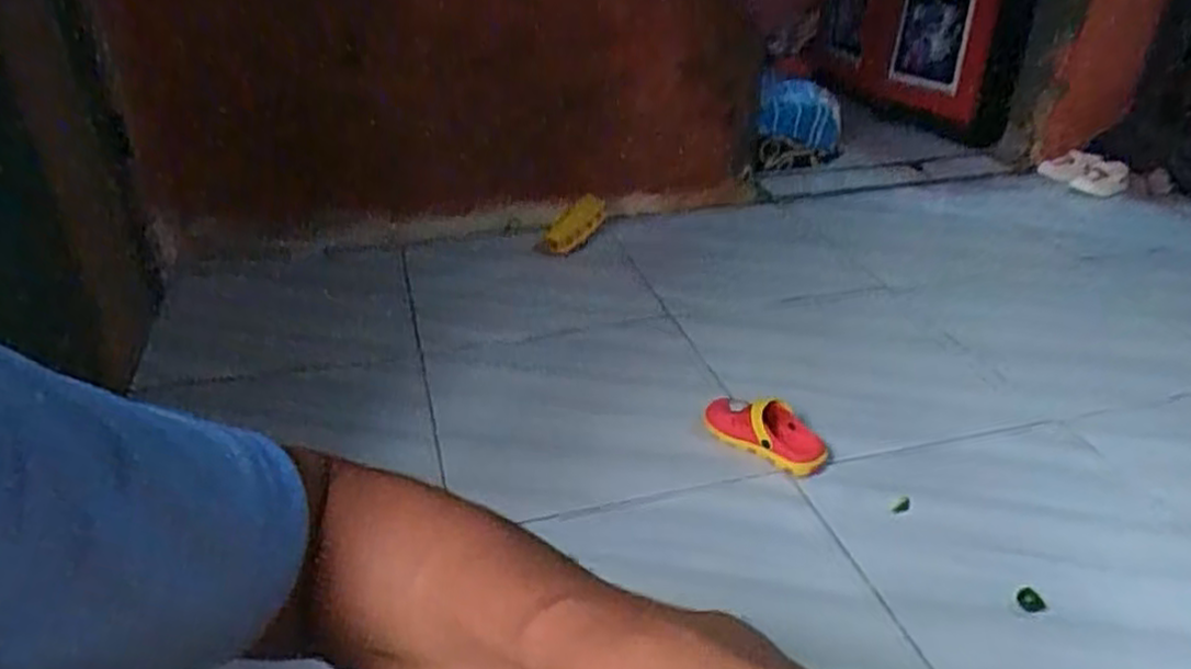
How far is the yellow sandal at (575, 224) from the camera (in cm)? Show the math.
Edge pixels: (548, 251), (603, 199)
Actual size: about 13.6 cm
Size in pixels = sqrt((603 - 548)^2 + (251 - 199)^2) = 76 px
Focal length: about 820 px
Distance = focal length * actual size / size in pixels = 820 * 13.6 / 76 = 146.7 cm
